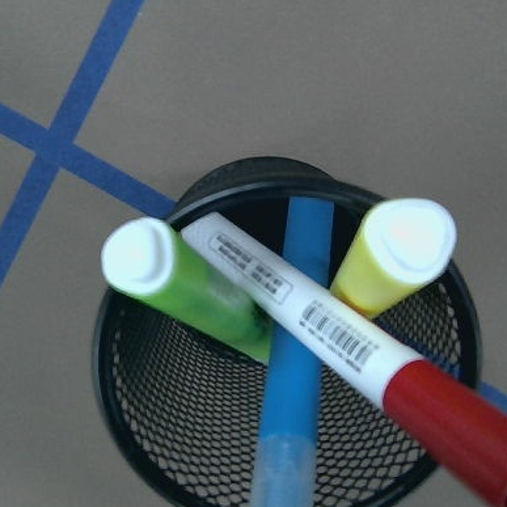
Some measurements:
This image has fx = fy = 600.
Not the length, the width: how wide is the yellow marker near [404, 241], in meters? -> about 0.016 meters
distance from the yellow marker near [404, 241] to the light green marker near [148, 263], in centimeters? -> about 4.5 centimeters
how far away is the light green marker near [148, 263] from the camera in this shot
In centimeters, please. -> about 10.9 centimeters
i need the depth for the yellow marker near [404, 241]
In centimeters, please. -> about 10.2 centimeters
